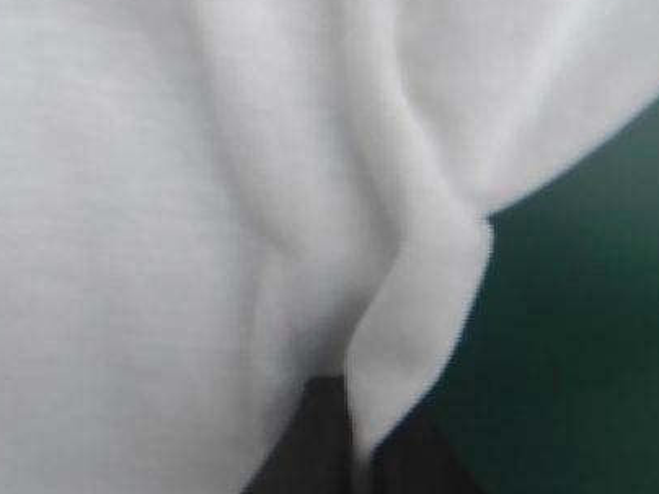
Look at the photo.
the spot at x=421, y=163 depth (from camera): 11 cm
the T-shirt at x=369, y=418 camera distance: 10 cm
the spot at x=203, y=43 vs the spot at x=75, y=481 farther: The spot at x=75, y=481
